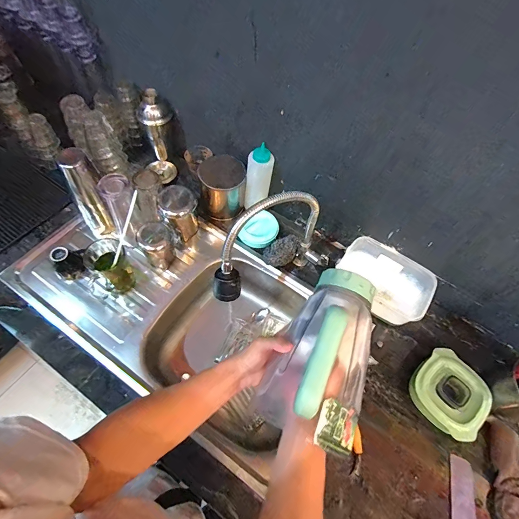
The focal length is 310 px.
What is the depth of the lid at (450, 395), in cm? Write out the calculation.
Opposite edges: (418, 366), (483, 424)
Physical size ≈ 17.4 cm
Size in pixels = sqrt((483 - 418)^2 + (424 - 366)^2) = 87 px
Distance = focal length * physical size / size in pixels = 310 * 17.4 / 87 = 62.0 cm
